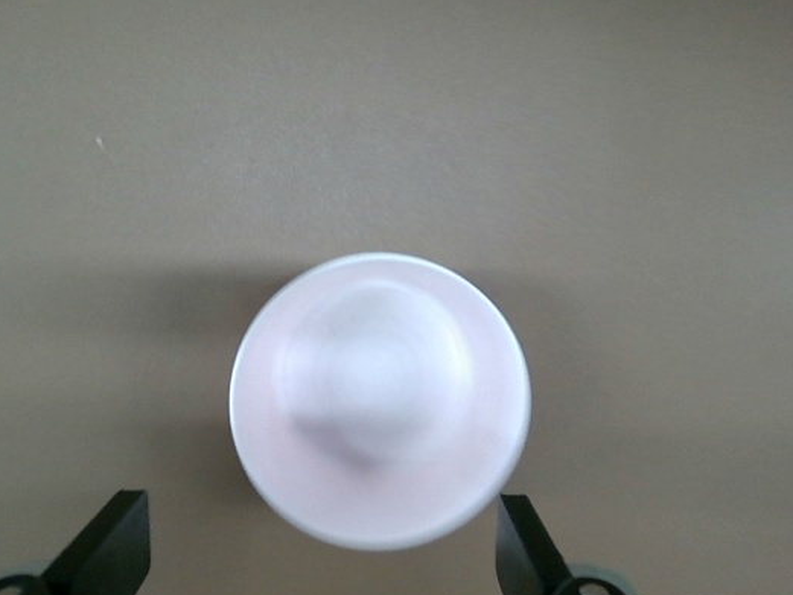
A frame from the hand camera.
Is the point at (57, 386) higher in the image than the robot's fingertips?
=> yes
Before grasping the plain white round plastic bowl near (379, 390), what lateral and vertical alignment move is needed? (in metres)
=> 0.02 metres right / 0.00 metres up
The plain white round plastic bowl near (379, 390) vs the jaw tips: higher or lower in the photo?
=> higher
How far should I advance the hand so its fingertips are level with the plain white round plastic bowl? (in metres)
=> roughly 0.11 metres
